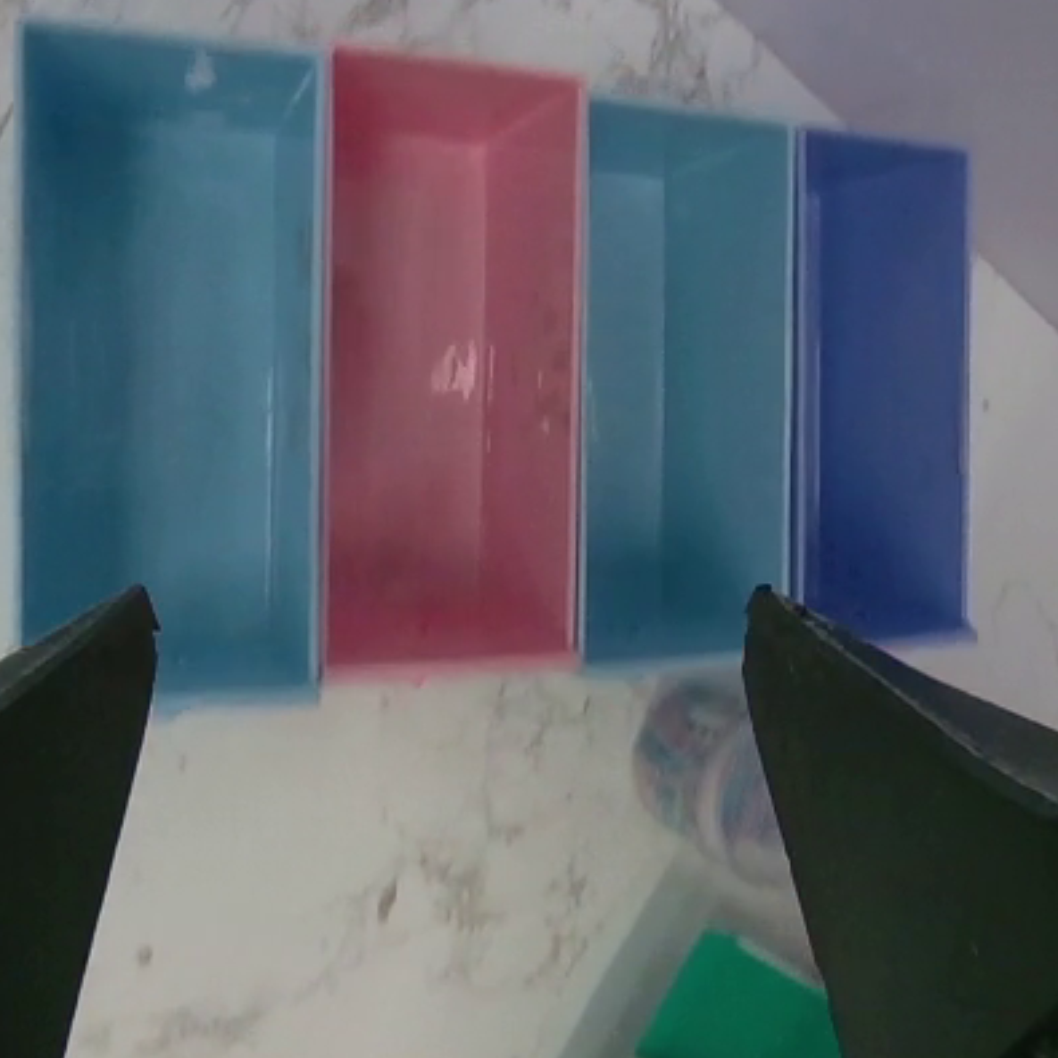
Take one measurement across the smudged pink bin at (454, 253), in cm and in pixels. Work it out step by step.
Real size ≈ 16.6 cm
Opposite edges: (448, 664), (458, 62)
Size in the image = √((458 - 448)² + (664 - 62)²) = 602 px
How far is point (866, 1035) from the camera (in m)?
0.107
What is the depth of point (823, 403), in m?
0.414
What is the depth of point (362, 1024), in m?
0.359
